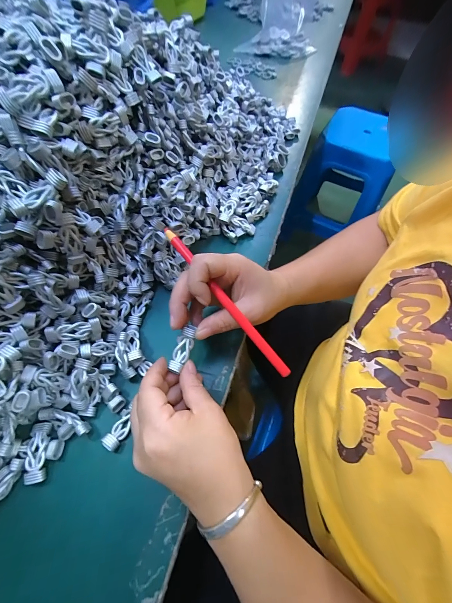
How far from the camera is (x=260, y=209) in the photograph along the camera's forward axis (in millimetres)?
371

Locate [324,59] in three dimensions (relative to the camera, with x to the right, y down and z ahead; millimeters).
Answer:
(224, -548, 598)

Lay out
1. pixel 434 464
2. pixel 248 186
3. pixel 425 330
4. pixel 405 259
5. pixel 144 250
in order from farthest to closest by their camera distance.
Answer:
pixel 248 186 → pixel 144 250 → pixel 405 259 → pixel 425 330 → pixel 434 464

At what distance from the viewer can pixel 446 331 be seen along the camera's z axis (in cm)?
17.1

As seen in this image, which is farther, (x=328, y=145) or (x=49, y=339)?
(x=328, y=145)

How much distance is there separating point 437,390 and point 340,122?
1009mm

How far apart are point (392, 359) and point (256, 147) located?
37.4cm

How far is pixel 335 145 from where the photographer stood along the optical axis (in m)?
0.88

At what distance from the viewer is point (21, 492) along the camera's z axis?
0.21 metres

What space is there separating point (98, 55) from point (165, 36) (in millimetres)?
97

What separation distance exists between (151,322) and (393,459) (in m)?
0.24

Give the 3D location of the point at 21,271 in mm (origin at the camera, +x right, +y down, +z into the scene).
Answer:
(-176, -26, 227)

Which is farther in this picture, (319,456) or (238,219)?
(238,219)

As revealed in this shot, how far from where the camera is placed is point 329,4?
2.287 feet

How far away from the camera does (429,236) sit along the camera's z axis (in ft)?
0.65

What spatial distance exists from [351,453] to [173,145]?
0.34 metres

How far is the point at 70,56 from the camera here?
0.23 m

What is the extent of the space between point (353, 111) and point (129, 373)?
43.31 inches

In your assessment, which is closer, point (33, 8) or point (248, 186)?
point (33, 8)

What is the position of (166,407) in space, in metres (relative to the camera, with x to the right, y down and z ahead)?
(-0.043, 0.077, 0.191)

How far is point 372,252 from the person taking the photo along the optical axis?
298 millimetres

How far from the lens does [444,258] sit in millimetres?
180

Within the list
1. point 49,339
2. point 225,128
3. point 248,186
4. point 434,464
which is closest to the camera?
point 434,464
